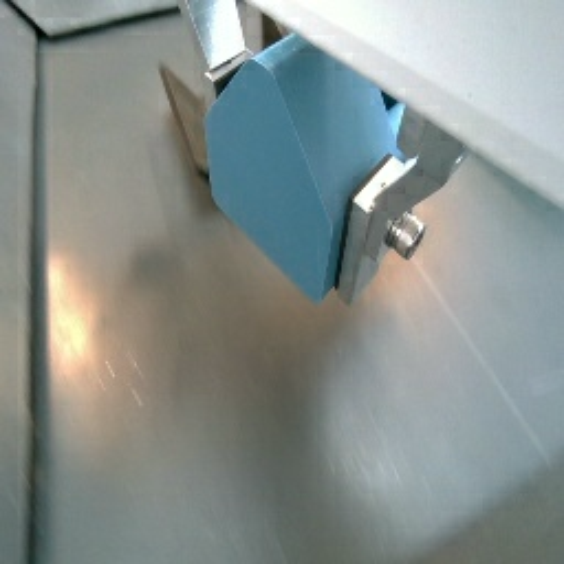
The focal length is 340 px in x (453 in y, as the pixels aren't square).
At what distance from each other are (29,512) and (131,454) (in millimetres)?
48

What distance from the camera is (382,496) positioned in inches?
6.78

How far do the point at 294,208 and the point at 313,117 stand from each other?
2.5cm

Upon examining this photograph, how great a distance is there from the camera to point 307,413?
0.193m

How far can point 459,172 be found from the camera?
0.288 metres

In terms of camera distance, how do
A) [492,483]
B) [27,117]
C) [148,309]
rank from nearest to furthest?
[492,483] < [148,309] < [27,117]

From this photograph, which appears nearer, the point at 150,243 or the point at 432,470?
the point at 432,470

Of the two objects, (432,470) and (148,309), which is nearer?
(432,470)

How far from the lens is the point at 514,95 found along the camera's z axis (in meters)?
0.058

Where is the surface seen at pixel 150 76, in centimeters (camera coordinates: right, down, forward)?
(-13.5, -16.7, 36.9)

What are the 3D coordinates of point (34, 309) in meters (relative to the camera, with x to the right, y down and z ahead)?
(-0.162, 0.014, 0.228)

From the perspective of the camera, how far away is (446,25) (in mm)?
63

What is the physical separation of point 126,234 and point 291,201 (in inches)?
7.01

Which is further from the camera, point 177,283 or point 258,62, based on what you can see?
point 177,283

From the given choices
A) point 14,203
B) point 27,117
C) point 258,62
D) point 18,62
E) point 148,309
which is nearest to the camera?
point 258,62

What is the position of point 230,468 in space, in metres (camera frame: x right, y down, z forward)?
(-0.024, 0.073, 0.180)

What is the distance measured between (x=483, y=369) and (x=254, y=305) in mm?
143

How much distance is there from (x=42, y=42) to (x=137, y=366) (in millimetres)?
376

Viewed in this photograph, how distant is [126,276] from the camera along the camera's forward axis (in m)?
0.241

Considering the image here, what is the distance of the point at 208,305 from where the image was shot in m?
0.228

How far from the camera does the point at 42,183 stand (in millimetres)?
288

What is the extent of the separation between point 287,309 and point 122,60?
1.034 feet

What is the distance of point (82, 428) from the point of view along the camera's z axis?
0.623ft
